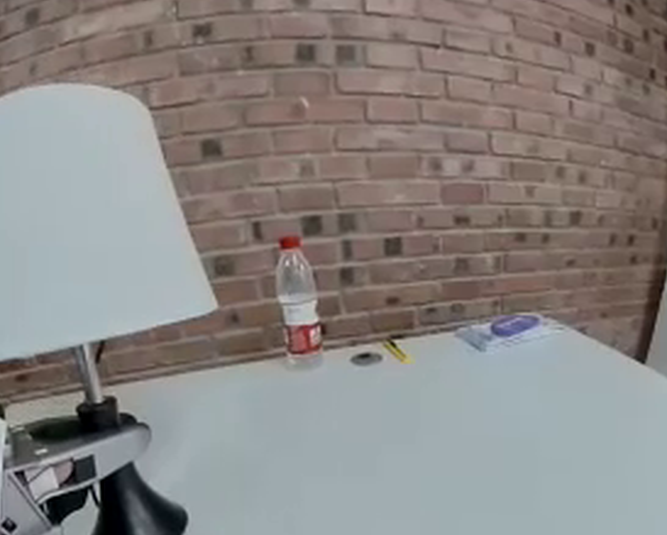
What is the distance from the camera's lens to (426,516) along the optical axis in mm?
296

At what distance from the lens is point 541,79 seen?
2.751 feet

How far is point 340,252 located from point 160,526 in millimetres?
642

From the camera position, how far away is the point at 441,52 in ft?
2.601

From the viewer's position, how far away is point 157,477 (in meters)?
0.391

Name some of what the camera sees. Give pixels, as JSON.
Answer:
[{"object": "wide shade", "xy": [72, 225]}]

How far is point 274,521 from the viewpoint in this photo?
0.312 meters

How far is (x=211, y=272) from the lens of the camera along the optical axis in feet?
2.609

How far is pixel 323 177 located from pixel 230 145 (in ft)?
0.647

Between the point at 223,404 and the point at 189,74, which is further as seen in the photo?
the point at 189,74

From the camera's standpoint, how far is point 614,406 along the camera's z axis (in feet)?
1.387

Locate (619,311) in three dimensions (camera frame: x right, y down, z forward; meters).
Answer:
(0.943, 0.101, 1.019)

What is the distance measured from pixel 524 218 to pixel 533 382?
1.697ft

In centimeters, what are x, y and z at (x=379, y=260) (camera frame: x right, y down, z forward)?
(10.5, -1.8, 85.1)

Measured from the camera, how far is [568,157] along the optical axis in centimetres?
88.7

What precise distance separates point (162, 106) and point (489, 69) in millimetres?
708

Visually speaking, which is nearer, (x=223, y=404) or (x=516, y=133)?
(x=223, y=404)

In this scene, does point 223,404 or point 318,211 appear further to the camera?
point 318,211
